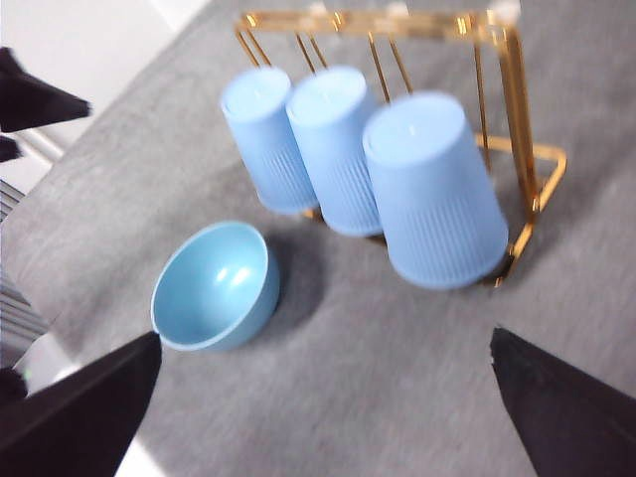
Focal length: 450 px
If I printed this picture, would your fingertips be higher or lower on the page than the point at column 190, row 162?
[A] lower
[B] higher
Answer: A
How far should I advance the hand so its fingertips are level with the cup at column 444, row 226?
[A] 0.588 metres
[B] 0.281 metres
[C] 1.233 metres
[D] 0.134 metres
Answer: D
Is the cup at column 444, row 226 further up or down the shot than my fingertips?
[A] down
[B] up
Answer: B
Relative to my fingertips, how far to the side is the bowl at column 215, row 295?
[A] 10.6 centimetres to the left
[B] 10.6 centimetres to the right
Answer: A
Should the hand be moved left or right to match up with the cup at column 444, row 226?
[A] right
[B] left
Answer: A
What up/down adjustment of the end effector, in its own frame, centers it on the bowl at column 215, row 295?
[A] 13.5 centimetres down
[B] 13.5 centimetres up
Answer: A
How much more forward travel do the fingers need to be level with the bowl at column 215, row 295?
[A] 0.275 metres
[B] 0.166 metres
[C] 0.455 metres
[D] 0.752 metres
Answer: A
